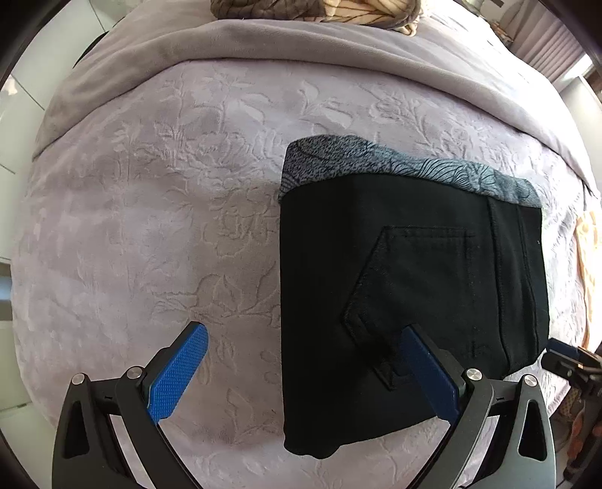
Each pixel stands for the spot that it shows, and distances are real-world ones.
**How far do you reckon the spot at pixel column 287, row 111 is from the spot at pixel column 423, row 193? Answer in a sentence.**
The real-world distance between the spot at pixel column 287, row 111 and the spot at pixel column 423, row 193 is approximately 15.9 centimetres.

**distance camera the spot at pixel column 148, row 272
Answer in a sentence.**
The distance between the camera and the spot at pixel column 148, row 272 comes out to 17.8 centimetres.

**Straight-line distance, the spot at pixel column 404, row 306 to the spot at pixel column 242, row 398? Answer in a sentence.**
Going straight from the spot at pixel column 404, row 306 to the spot at pixel column 242, row 398 covers 15.1 centimetres.

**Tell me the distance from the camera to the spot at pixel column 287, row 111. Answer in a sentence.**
The range from the camera to the spot at pixel column 287, row 111 is 20.3 centimetres.

